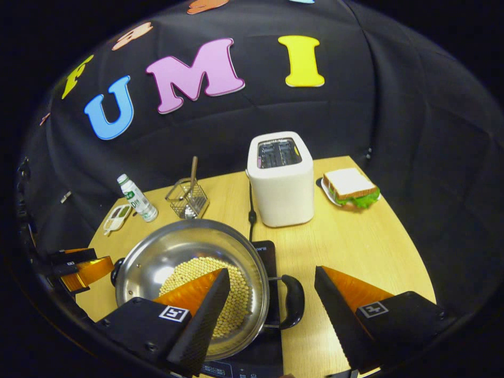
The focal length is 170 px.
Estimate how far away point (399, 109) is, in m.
0.504
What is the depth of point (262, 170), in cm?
30.6
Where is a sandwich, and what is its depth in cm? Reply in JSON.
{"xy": [350, 187], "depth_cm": 37.4}
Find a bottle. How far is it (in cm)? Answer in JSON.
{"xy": [136, 198], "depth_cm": 44.3}
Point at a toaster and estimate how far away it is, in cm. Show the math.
Location: (280, 179)
Opposite edges: (251, 183), (313, 174)
Size in pixels = sqrt((313 - 251)^2 + (183 - 174)^2) = 63 px
Real size ≈ 11.3 cm
Depth = focal length * real size / size in pixels = 170 * 11.3 / 63 = 30.5 cm
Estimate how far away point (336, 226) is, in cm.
35.6
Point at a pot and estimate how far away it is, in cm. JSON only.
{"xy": [162, 260], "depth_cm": 26.9}
